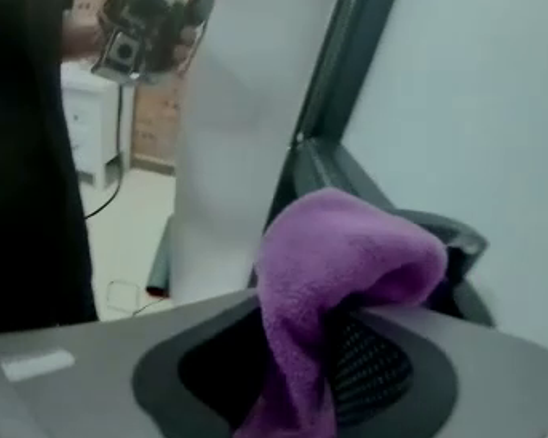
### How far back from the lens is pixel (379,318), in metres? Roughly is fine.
0.08 meters

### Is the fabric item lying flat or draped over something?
Draped over something

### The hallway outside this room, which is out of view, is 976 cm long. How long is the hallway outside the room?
The hallway outside the room is 976 cm long.

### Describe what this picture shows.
A fuzzy purple cloth hangs over a dark part on a grey surface, while a person dressed in black holds a device in the upper left, with a pale floor and a white piece of furniture behind.

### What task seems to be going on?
Someone seems to be handling a cloth with a hand-held gripper, perhaps to hang it up or wipe something.

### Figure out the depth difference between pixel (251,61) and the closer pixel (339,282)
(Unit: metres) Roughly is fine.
0.41 meters

